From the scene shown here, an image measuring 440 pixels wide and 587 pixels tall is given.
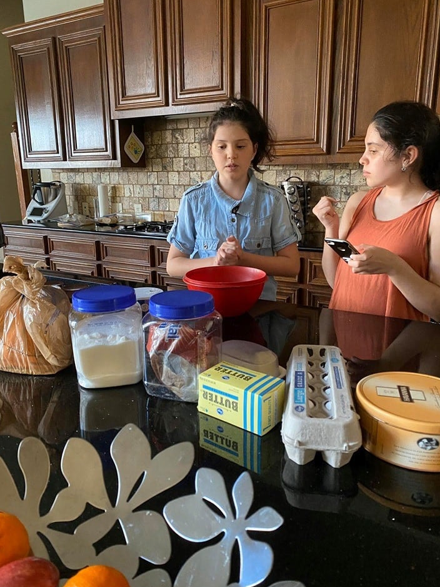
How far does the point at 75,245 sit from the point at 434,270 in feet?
9.11

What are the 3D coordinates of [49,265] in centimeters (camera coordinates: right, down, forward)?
(-140, -23, 371)

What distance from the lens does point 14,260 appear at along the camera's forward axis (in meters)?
0.89

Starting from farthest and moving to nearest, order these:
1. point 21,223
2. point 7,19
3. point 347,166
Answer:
point 7,19 → point 21,223 → point 347,166

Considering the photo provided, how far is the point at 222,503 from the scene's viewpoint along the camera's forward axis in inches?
17.0

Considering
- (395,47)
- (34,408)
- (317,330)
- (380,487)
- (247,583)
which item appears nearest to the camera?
(247,583)

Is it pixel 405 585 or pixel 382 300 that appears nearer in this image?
pixel 405 585

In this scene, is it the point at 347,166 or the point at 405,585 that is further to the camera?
the point at 347,166

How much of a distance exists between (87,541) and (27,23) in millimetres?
4098

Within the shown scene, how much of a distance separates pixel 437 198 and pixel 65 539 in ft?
4.20

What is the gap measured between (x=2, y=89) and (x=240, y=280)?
492 centimetres

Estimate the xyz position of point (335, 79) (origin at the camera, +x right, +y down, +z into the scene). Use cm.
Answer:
(63, -118, 249)

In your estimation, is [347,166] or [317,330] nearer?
[317,330]

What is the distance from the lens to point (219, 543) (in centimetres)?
42

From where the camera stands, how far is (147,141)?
144 inches

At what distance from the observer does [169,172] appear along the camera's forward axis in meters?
3.60

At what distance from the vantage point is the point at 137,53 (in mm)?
3069

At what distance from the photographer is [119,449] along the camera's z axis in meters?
0.48

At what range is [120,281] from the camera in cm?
151

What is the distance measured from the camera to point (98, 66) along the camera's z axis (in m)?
3.32

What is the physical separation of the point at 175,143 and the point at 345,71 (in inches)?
58.6

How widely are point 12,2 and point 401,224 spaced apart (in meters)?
5.25

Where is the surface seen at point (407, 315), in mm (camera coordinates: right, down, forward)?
(552, 64, 1334)
